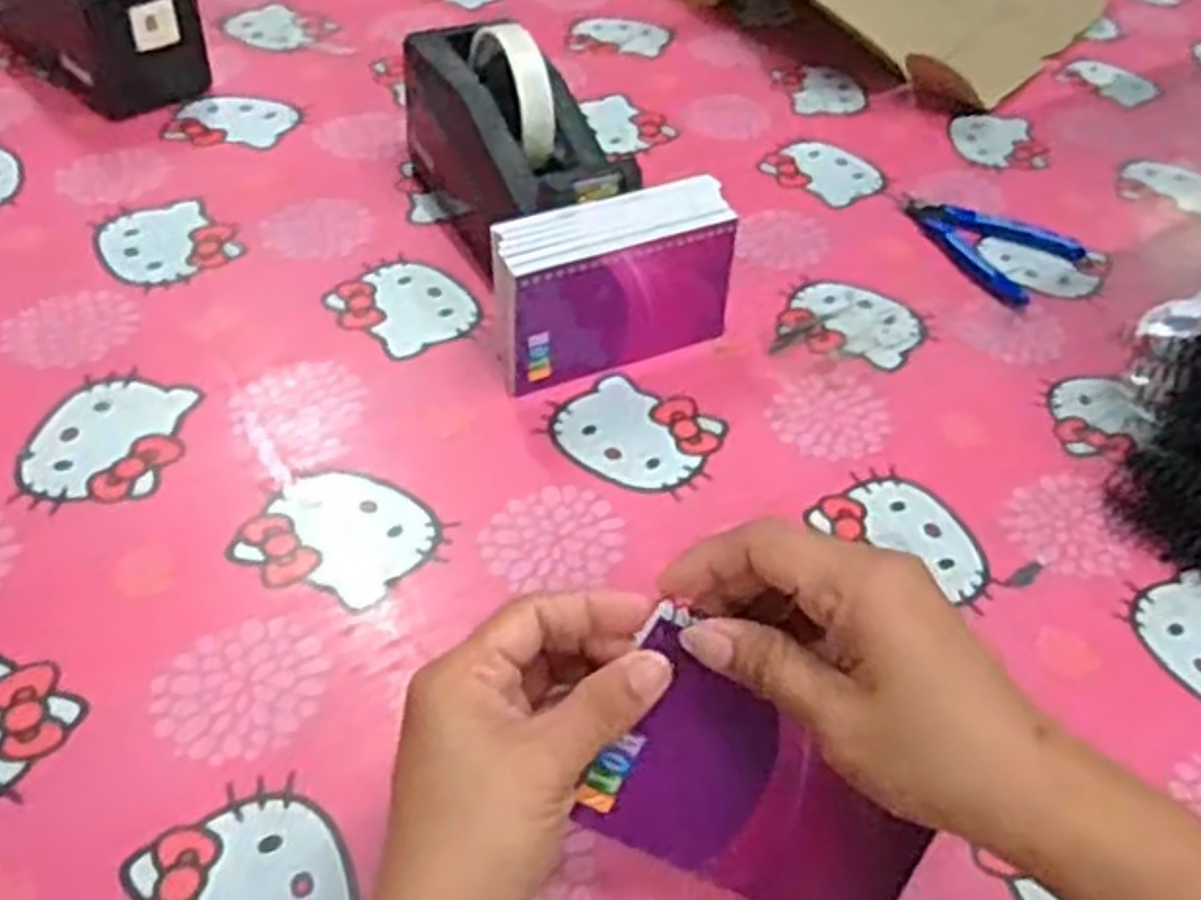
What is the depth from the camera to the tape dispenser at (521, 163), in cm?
67.0
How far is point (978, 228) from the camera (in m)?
0.73
